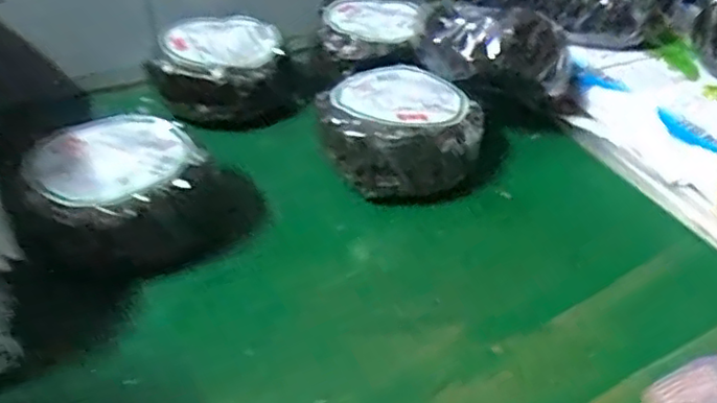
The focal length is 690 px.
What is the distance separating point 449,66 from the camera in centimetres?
79.1

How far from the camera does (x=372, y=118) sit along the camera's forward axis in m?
0.713

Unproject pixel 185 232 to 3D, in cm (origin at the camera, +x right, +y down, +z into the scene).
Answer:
(-16.6, 3.0, 65.8)

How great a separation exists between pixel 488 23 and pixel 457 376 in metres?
0.395

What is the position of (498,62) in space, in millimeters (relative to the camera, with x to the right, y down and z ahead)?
(158, -158, 778)

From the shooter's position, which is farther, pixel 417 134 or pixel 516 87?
pixel 516 87

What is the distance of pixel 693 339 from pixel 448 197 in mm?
283

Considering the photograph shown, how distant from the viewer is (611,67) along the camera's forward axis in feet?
2.899

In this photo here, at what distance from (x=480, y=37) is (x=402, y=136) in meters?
0.154

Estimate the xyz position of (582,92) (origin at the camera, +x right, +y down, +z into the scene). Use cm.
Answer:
(27.9, -13.6, 85.6)

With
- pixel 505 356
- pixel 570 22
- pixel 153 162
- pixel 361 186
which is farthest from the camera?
pixel 570 22

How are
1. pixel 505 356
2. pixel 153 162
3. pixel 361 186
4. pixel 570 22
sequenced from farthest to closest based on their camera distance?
pixel 570 22 → pixel 361 186 → pixel 153 162 → pixel 505 356

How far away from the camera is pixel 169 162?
0.668 m

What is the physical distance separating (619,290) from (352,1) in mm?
569

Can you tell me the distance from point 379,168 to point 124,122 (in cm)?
27.1

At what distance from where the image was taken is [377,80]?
0.802m

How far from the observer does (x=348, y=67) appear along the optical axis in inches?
34.73

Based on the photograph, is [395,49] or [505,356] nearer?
[505,356]

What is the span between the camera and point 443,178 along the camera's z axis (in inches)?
29.33

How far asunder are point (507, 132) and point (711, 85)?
0.240 meters

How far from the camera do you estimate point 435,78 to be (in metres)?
0.803

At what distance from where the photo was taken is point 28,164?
2.092ft

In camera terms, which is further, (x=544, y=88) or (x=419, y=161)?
(x=544, y=88)
